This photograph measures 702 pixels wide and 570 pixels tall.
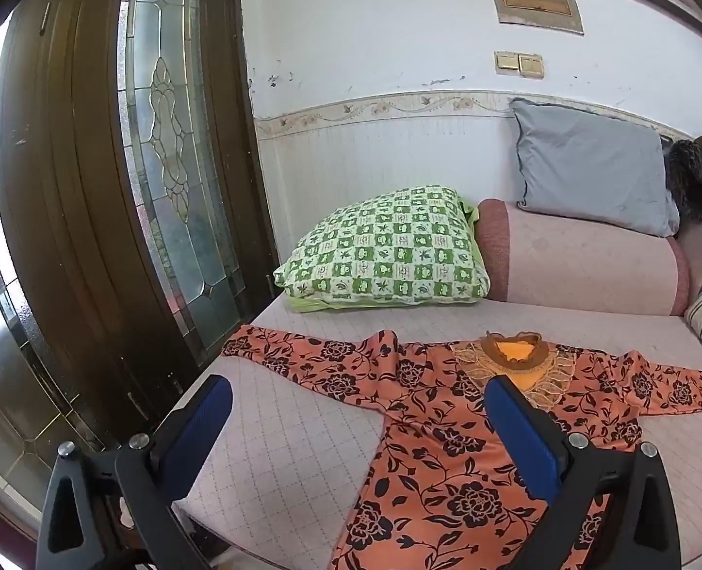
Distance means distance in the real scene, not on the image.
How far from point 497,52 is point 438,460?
1148 mm

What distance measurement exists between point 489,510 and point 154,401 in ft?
3.123

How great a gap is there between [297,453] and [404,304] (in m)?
0.447

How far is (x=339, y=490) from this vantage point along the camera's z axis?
337 mm

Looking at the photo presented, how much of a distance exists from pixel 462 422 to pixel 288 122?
1.215 meters

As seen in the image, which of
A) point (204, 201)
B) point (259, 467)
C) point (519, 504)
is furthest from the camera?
point (204, 201)

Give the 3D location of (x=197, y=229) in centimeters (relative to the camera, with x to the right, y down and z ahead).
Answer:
(-53.7, -19.5, 92.5)

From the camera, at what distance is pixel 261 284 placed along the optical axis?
49.66 inches

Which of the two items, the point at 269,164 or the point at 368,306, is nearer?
the point at 368,306

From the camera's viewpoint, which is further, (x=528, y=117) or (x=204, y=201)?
(x=204, y=201)

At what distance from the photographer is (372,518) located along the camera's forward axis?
283mm

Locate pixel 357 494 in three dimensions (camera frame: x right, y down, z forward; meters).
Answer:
(0.008, 0.282, 0.326)

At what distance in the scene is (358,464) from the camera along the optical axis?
373 mm

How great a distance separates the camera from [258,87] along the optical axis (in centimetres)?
100.8

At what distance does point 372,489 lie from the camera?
1.062ft

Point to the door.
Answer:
(91,201)

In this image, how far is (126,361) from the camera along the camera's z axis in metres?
0.669

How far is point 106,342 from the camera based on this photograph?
61.2 centimetres
